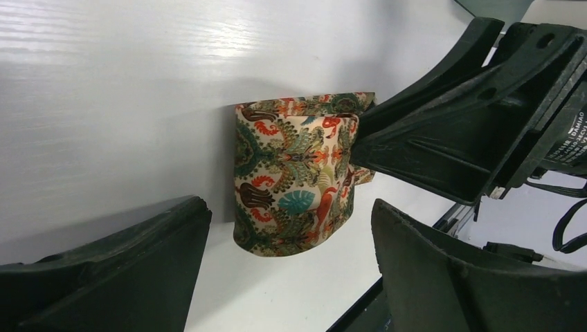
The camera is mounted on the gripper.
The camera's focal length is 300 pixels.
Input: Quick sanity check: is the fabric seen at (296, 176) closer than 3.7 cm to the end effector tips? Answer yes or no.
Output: yes
